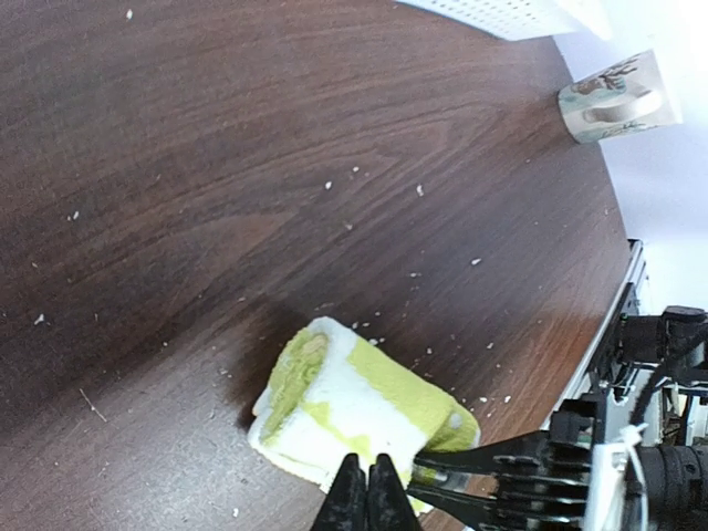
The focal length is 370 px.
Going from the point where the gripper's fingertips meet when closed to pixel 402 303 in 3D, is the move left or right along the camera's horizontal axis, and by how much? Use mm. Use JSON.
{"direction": "right", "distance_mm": 22}

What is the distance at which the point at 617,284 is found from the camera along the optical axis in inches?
17.32

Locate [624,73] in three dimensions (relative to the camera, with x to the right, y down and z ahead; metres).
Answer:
(0.285, -0.222, 0.296)

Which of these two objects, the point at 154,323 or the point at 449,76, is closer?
the point at 154,323

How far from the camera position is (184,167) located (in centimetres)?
15.7

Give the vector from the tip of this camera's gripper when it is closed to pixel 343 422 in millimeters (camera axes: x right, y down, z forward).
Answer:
(-9, 7, 52)

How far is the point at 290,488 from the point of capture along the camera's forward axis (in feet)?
0.575

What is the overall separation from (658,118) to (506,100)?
0.599 ft

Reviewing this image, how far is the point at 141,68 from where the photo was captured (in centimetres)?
14.4

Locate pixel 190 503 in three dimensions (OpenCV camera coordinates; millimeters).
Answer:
(-85, 111, 146)

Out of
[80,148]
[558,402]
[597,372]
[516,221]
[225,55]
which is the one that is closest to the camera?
[80,148]

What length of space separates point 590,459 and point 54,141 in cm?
29.5

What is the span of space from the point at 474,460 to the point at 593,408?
2.60 inches

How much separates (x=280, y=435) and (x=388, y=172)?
0.162 metres

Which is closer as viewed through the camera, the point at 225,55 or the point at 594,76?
the point at 225,55

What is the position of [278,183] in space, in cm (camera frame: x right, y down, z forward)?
(-4.4, -4.8, 18.4)

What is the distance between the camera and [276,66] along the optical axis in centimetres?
18.5

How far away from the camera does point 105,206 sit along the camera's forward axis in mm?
137

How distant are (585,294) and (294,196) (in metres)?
0.347

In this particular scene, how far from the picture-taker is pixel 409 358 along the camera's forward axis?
0.224m

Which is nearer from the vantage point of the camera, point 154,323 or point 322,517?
point 322,517

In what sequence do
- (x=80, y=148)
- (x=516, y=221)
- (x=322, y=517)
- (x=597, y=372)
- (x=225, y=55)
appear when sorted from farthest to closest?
(x=597, y=372), (x=516, y=221), (x=225, y=55), (x=80, y=148), (x=322, y=517)

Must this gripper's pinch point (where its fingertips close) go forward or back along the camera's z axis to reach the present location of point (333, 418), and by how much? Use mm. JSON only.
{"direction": "forward", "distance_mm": 50}

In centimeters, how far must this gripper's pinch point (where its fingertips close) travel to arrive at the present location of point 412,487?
10.9

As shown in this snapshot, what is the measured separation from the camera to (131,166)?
143mm

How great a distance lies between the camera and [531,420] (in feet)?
0.983

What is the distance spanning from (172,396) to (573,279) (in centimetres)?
37.7
